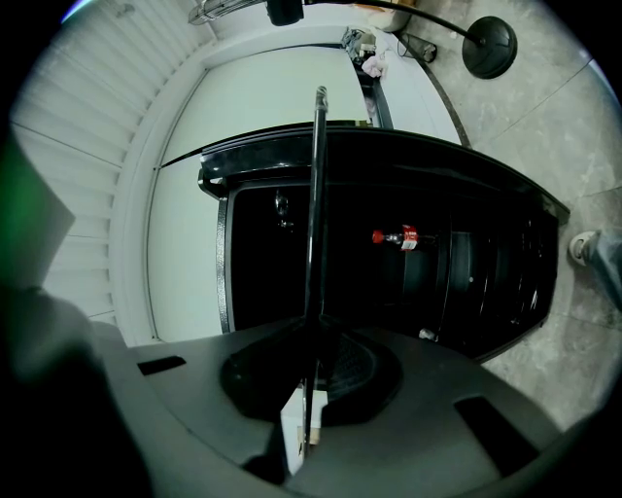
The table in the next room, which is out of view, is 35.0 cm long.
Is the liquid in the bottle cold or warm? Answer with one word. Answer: Unknown
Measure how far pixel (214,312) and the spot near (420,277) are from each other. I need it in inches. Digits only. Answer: 46.9
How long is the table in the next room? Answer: The table in the next room is 35.0 cm long.
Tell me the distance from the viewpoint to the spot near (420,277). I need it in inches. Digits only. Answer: 18.0
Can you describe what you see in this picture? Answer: A fisheye view looks onto a glossy black compartment with a red-capped bottle inside, with white panels on one side and a grey floor with part of a person's foot on the other.
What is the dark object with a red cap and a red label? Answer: A bottle
